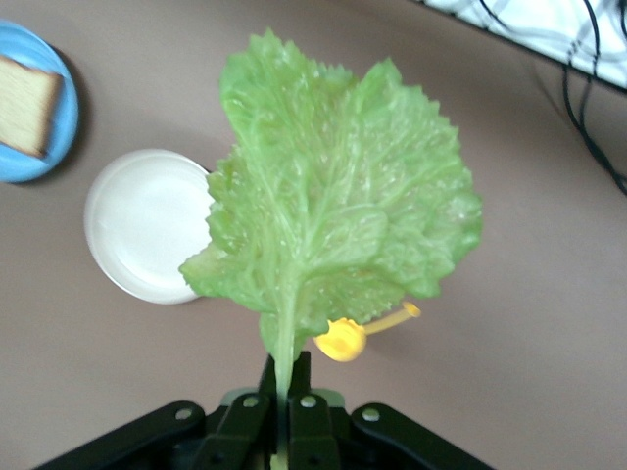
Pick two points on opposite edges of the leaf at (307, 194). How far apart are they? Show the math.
Actual span ≈ 11.4 cm
Opposite edges: (193, 289), (427, 97)
Apparent span = sqrt((427 - 193)^2 + (289 - 97)^2) = 303 px
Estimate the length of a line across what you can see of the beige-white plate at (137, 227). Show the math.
Actual span ≈ 20.0 cm
Opposite edges: (143, 300), (150, 149)
Apparent span = sqrt((150 - 143)^2 + (300 - 149)^2) = 151 px
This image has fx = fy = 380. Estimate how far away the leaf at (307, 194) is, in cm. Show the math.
Depth = focal length * actual span / apparent span = 380 * 11.4 / 303 = 14.3 cm
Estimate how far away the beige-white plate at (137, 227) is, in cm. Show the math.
Depth = focal length * actual span / apparent span = 380 * 20.0 / 151 = 50.3 cm
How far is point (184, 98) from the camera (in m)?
0.493
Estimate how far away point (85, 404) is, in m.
0.560
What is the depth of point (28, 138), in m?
0.491
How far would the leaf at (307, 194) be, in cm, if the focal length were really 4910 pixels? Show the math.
Depth = focal length * actual span / apparent span = 4910 * 11.4 / 303 = 184.7 cm
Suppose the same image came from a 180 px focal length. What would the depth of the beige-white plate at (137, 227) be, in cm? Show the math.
Depth = focal length * actual span / apparent span = 180 * 20.0 / 151 = 23.8 cm
